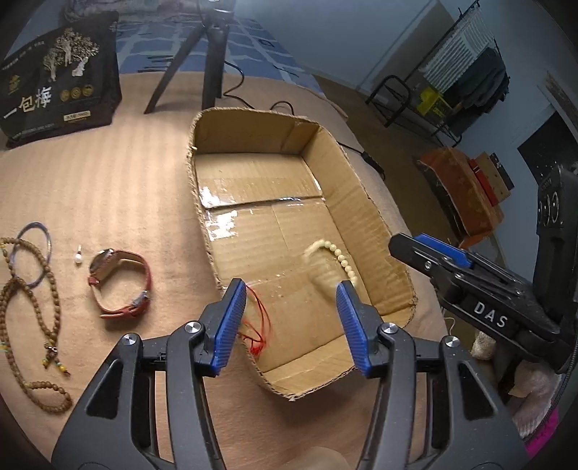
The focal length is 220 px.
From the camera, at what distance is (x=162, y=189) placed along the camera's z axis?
205mm

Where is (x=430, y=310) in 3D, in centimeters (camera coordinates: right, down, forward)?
(23.2, 13.5, 29.7)

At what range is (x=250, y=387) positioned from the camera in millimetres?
154

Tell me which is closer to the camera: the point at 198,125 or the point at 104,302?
the point at 104,302

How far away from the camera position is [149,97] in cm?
25.6

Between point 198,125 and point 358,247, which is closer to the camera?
point 198,125

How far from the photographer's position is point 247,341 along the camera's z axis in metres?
0.17

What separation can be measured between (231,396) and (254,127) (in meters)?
0.28

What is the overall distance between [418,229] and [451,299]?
3.626 feet

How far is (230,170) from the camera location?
0.24 metres

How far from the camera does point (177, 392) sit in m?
0.04

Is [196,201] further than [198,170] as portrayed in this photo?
No

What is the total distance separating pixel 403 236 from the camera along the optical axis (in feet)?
0.49

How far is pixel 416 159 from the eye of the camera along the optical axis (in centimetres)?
150.1

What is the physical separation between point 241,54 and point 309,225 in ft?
1.85

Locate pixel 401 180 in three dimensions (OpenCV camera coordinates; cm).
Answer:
(66.9, -28.4, 119.5)

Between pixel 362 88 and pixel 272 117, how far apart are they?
80.73 inches
